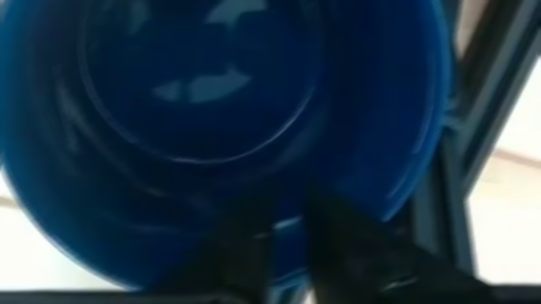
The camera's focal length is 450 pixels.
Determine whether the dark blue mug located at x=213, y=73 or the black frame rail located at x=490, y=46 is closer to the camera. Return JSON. {"estimate": "dark blue mug"}
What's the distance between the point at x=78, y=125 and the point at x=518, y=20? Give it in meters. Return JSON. {"estimate_m": 0.177}
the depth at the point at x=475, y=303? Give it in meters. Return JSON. {"estimate_m": 0.043}
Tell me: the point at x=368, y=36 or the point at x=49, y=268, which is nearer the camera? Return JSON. {"estimate": "point at x=368, y=36"}
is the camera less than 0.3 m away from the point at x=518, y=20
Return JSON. {"estimate": true}
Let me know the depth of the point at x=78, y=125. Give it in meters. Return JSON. {"estimate_m": 0.135}
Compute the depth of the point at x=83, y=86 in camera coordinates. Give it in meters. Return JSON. {"estimate_m": 0.144}
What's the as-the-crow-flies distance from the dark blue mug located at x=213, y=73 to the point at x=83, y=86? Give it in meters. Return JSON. {"estimate_m": 0.044}
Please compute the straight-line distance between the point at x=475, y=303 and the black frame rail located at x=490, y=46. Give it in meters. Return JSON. {"estimate_m": 0.181}
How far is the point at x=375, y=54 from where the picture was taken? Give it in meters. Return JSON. {"estimate_m": 0.128}
